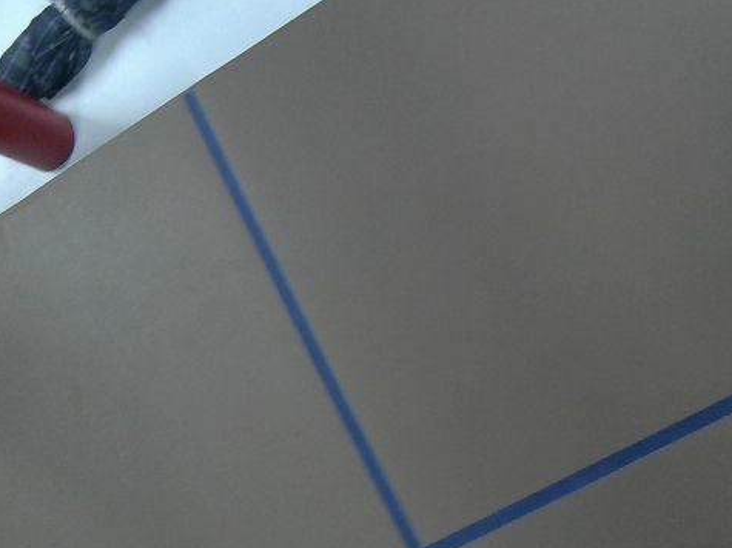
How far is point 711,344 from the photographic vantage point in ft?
1.41

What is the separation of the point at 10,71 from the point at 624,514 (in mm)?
640

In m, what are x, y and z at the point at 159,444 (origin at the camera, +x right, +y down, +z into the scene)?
(-0.153, 0.127, 0.540)

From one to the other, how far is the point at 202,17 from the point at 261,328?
0.944ft

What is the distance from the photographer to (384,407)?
19.32 inches

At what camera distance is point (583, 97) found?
48.3 cm

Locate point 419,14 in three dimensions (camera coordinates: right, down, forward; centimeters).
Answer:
(4.0, -19.0, 53.1)

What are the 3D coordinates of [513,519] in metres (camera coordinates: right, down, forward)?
(0.095, 0.158, 0.451)

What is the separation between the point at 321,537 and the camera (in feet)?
1.61

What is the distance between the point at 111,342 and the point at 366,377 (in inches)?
8.22

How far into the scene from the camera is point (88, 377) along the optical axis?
22.39 inches

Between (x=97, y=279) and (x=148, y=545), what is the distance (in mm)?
208

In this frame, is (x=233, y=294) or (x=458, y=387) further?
(x=233, y=294)

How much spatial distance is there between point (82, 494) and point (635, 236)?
44.6 centimetres

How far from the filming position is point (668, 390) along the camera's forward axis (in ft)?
1.43

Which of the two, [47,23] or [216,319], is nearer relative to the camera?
[216,319]

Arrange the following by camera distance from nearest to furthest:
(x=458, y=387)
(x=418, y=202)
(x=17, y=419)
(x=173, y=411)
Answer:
1. (x=458, y=387)
2. (x=418, y=202)
3. (x=173, y=411)
4. (x=17, y=419)

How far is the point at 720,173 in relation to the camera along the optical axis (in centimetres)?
44.6

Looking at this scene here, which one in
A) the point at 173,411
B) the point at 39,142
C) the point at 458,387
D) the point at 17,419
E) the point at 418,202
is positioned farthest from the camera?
the point at 39,142

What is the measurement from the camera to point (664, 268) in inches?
17.61

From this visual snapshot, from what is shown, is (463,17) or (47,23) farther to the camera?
(47,23)

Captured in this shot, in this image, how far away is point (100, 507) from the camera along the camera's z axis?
0.55 m

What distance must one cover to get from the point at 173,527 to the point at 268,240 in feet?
0.72
